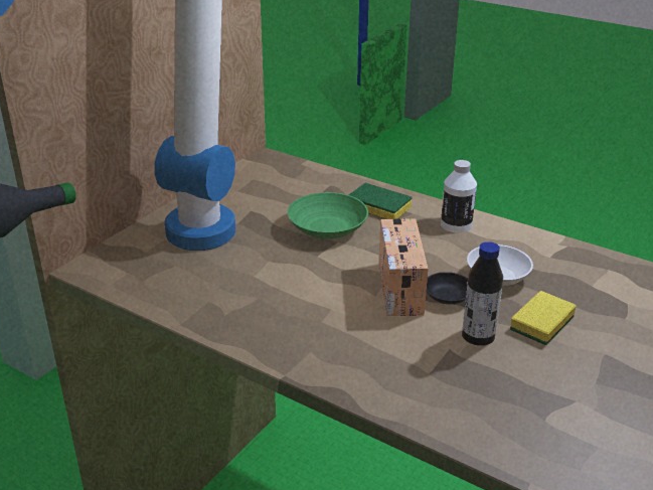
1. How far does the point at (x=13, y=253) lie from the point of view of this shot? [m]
About 2.30 metres.
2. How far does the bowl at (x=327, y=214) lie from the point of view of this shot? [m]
About 1.66 metres.
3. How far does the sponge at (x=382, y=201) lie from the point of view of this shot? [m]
About 1.67 metres.
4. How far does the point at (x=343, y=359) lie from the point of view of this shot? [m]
About 1.29 metres.
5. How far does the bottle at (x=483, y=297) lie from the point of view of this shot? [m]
About 1.27 metres.
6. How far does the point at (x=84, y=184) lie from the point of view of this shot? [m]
About 1.50 metres.
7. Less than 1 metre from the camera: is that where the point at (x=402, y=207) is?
No.
